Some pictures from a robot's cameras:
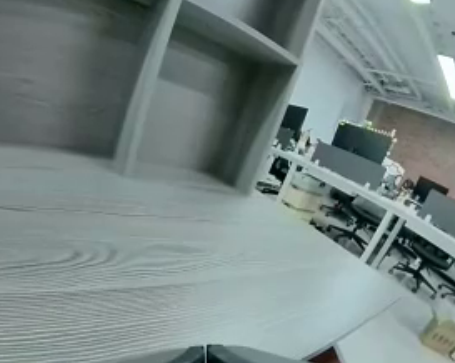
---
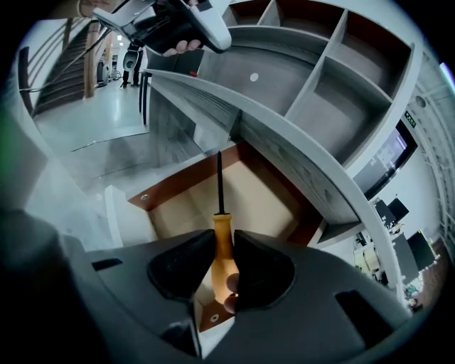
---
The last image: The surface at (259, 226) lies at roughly 6.5 inches from the camera.
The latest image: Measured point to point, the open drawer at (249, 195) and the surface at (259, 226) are 2.2 inches apart.
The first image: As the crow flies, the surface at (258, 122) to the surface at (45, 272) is 18.5 inches.
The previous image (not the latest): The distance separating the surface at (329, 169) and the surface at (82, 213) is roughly 103.1 inches.
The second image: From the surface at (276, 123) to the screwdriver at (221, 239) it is 4.5 inches.
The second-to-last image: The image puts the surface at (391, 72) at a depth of 151.0 inches.
